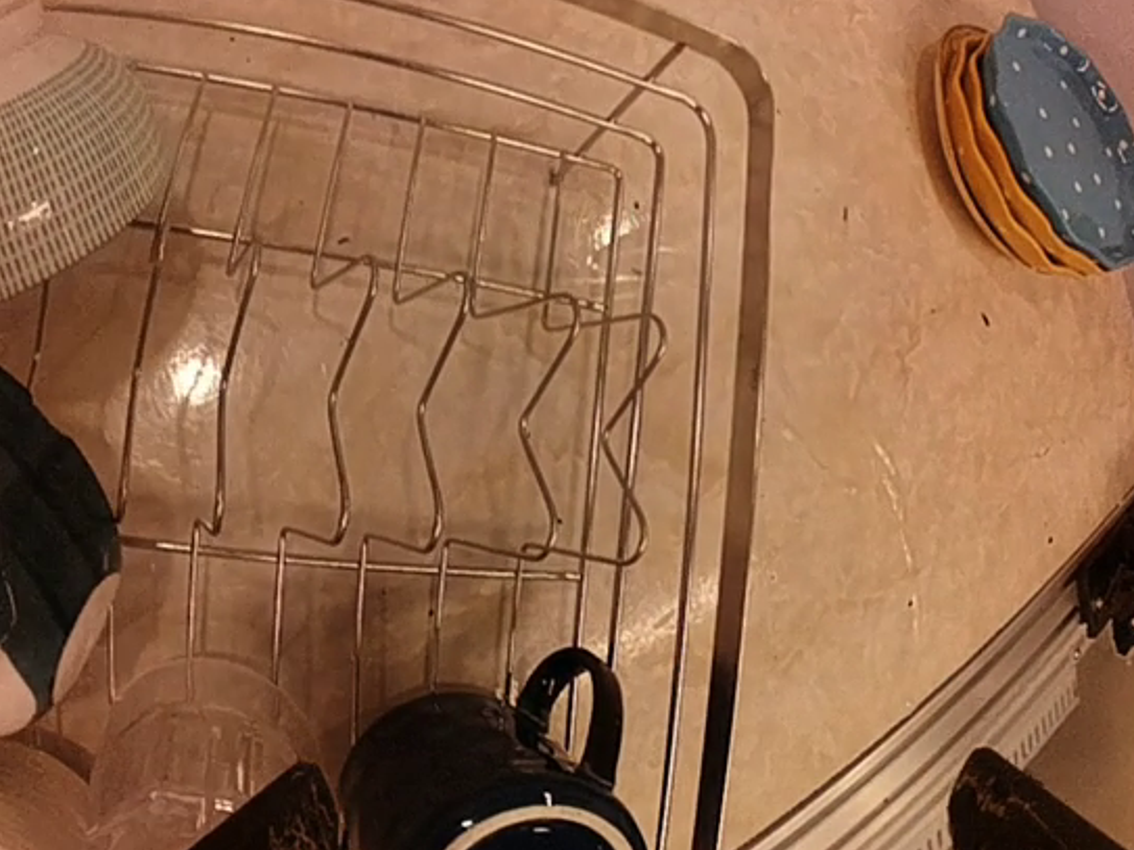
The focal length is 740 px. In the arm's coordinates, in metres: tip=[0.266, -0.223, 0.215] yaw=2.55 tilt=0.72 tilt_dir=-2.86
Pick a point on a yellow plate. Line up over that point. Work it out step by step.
Yellow plate: at (1022, 207)
Going straight down, the gripper lands at: (382, 612)
Gap right in the image ~ 0.361 m
Gap up in the image ~ 0.215 m
Image right, in the arm's axes = (cos(yaw), sin(yaw)) = (cos(2.55), sin(2.55)) = (-0.830, 0.558)
Image up, in the arm's axes = (-sin(yaw), cos(yaw)) = (-0.558, -0.830)
Move = gap right * image right + gap up * image up = 0.361 * (-0.830, 0.558) + 0.215 * (-0.558, -0.830) = (-0.420, 0.023) m
New position = tip + move = (0.266, -0.223) + (-0.420, 0.023) = (-0.154, -0.200) m
Distance to move = sqrt((-0.420)**2 + 0.023**2) = 0.421 m
Lined up to begin with (within 0.02 m)? 0.421 >= 0.02, so no
